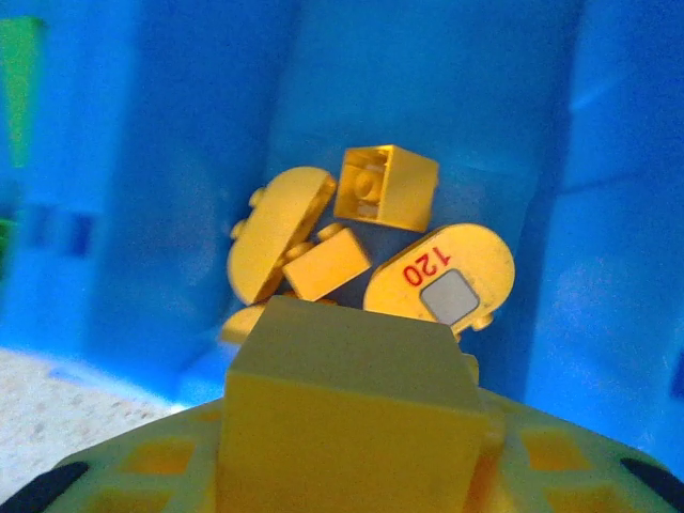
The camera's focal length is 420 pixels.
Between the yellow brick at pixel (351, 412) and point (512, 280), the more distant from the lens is point (512, 280).
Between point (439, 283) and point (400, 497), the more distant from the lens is point (439, 283).
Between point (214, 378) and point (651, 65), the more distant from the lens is point (214, 378).
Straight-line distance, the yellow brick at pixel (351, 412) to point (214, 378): 0.111 m.
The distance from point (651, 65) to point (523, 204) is 0.075 m.
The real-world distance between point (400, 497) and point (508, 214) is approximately 0.155 m.
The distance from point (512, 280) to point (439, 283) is 0.028 m.
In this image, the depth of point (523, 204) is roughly 0.190 m.
